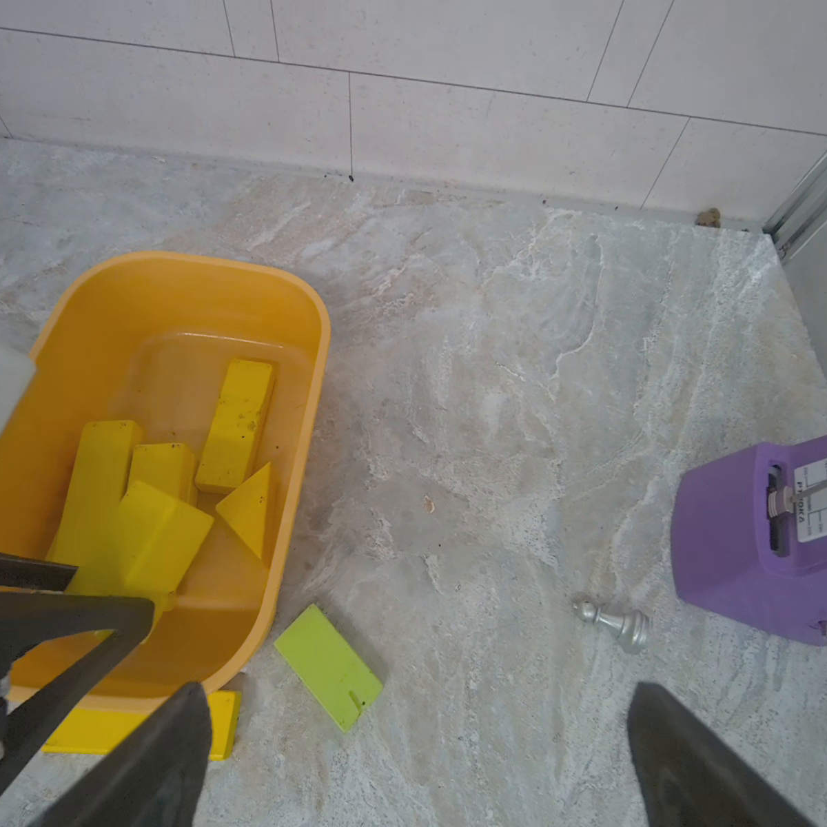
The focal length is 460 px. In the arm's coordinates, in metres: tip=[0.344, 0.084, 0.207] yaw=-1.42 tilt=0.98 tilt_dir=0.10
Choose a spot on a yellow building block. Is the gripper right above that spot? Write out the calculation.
Yellow building block: at (160, 463)
Where the gripper would land: (398, 711)
Gap right in the picture ~ -0.149 m
Gap up in the picture ~ 0.121 m
Picture right, in the arm's axes = (cos(yaw), sin(yaw)) = (cos(-1.42), sin(-1.42)) = (0.150, -0.989)
Picture up, in the arm's axes = (-sin(yaw), cos(yaw)) = (0.989, 0.150)
Move = gap right * picture right + gap up * picture up = -0.149 * (0.150, -0.989) + 0.121 * (0.989, 0.150) = (0.097, 0.166) m
New position = tip + move = (0.344, 0.084) + (0.097, 0.166) = (0.441, 0.250) m
Distance to move = sqrt(0.097**2 + 0.166**2) = 0.192 m
Lined up (within 0.02 m)? 0.192 >= 0.02, so no
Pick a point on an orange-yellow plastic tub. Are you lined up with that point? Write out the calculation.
Orange-yellow plastic tub: at (146, 331)
Where the gripper would land: (398, 711)
Gap right in the picture ~ -0.191 m
Gap up in the picture ~ 0.224 m
Picture right, in the arm's axes = (cos(yaw), sin(yaw)) = (cos(-1.42), sin(-1.42)) = (0.150, -0.989)
Picture up, in the arm's axes = (-sin(yaw), cos(yaw)) = (0.989, 0.150)
Move = gap right * picture right + gap up * picture up = -0.191 * (0.150, -0.989) + 0.224 * (0.989, 0.150) = (0.193, 0.222) m
New position = tip + move = (0.344, 0.084) + (0.193, 0.222) = (0.537, 0.306) m
Distance to move = sqrt(0.193**2 + 0.222**2) = 0.294 m
Lined up (within 0.02 m)? 0.294 >= 0.02, so no
